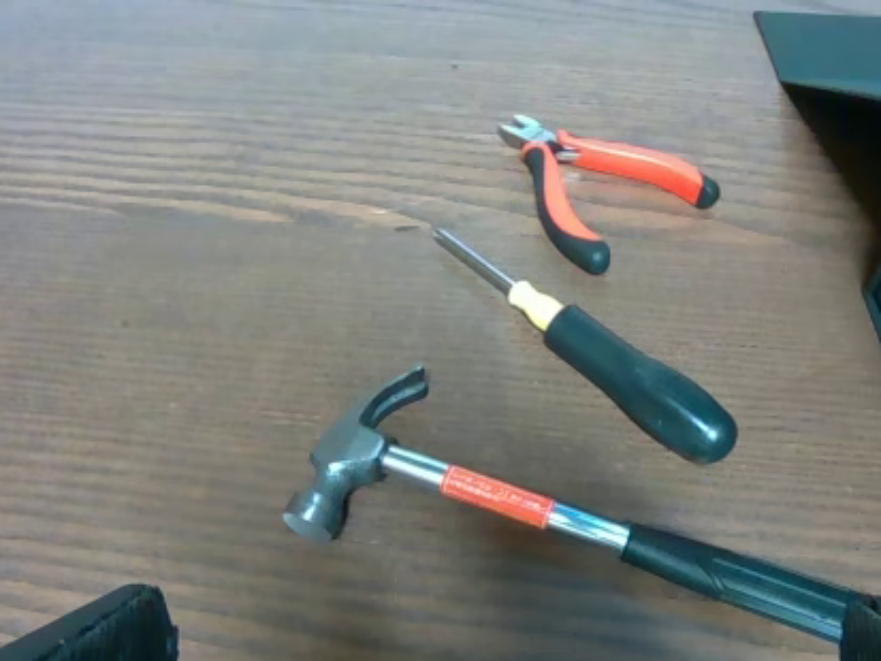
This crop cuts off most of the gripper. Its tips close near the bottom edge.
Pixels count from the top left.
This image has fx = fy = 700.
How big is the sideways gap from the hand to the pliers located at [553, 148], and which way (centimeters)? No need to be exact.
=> 2 right
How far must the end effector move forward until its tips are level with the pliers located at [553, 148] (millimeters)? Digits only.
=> 268
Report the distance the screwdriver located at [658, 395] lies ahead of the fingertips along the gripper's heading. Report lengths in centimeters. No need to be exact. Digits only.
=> 14
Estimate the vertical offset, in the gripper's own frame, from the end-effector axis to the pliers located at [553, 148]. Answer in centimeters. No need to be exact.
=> 3 up
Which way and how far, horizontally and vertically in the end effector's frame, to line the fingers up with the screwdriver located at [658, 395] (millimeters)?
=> 49 right / 32 down
